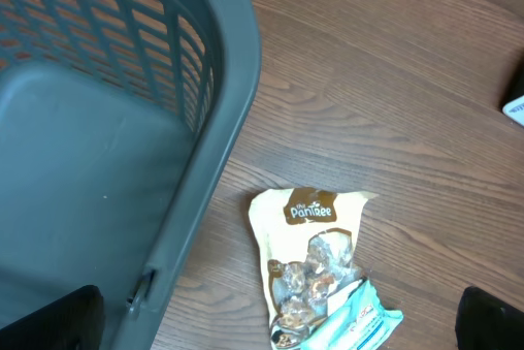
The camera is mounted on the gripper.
Q1. Could you tell me the side and height adjustment to line the gripper up with the teal packet at pixel (351,335)? In centimeters, please. A rough figure will do. Return JSON. Positive means right and down.
A1. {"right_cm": 9, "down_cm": 27}

Q2. Could you tell me the side and height adjustment to line the gripper up with the grey basket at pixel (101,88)? In centimeters, please. A rough figure will do. Return JSON. Count right and down as positive.
A2. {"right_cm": -20, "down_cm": 0}

Q3. Looking down the gripper's axis, how far ahead of the tips is the grey basket? In centimeters, please. A rough figure will do. Return JSON.
A3. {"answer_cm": 33}

